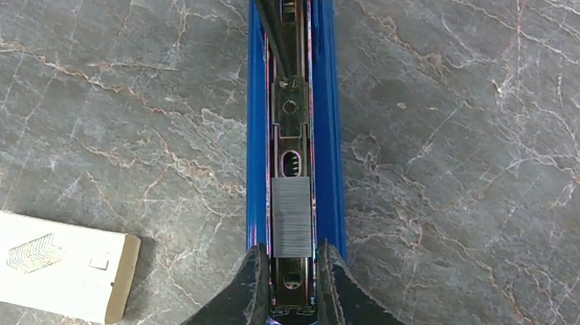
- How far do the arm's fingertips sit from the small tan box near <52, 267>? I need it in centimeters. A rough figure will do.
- Around 8 cm to the small tan box near <52, 267>.
